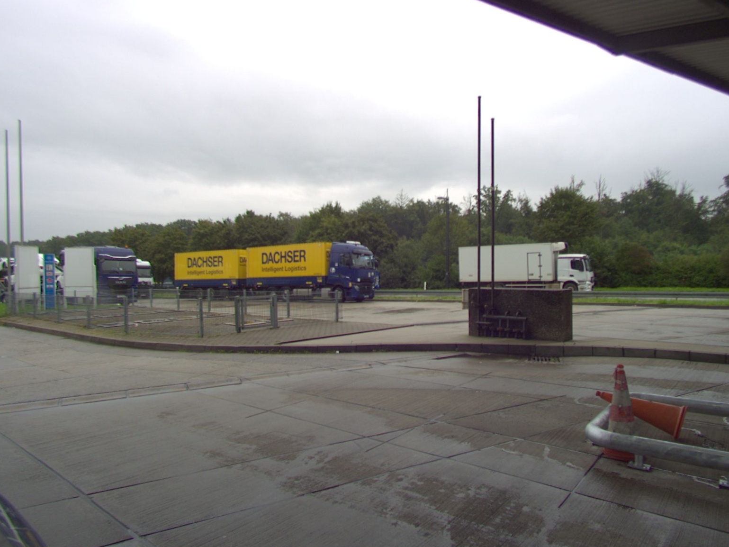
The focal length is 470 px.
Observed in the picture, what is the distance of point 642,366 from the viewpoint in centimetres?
759

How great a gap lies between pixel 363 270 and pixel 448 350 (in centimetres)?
2166

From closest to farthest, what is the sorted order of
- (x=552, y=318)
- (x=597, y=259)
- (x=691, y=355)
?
(x=691, y=355), (x=552, y=318), (x=597, y=259)

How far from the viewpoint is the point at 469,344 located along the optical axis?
9.44 m

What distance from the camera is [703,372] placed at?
705 centimetres

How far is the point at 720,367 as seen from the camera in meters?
7.33

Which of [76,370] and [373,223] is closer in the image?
[76,370]

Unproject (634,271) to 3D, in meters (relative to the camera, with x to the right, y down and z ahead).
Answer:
(22.97, -0.19, 39.65)

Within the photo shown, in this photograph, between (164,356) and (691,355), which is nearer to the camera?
(691,355)

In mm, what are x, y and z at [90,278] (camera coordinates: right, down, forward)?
(-13234, 236, 23167)

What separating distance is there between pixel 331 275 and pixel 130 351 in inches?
837

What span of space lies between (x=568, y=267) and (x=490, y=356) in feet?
93.3

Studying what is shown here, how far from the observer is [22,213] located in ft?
84.5

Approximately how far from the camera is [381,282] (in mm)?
50524

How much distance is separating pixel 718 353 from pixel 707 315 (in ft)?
38.8

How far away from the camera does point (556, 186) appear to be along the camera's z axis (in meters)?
44.7

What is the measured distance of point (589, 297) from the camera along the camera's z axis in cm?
2763

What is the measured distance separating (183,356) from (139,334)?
3.18 meters

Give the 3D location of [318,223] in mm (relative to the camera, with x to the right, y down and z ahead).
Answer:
(-5459, -5710, 56230)

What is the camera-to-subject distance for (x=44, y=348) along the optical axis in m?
11.5

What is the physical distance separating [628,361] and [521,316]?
2.39m

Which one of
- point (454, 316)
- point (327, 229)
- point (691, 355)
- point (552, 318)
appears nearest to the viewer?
point (691, 355)

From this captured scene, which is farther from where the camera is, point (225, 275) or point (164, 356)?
point (225, 275)
